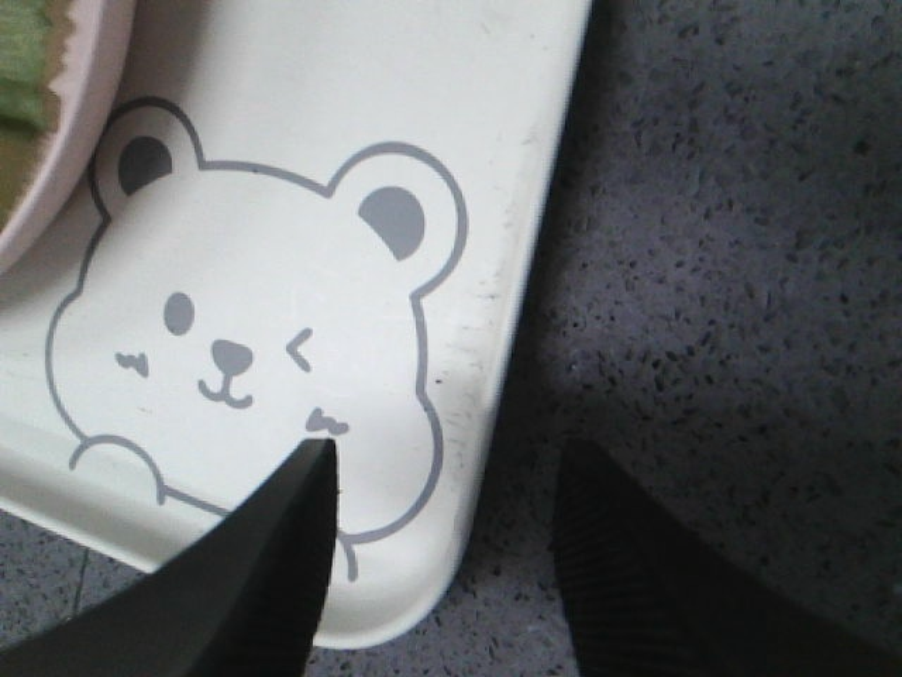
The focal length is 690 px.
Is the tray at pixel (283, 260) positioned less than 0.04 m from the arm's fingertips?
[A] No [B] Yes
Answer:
A
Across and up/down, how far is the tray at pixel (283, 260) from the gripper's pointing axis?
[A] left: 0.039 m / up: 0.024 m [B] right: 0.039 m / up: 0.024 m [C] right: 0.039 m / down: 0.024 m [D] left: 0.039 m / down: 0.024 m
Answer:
A
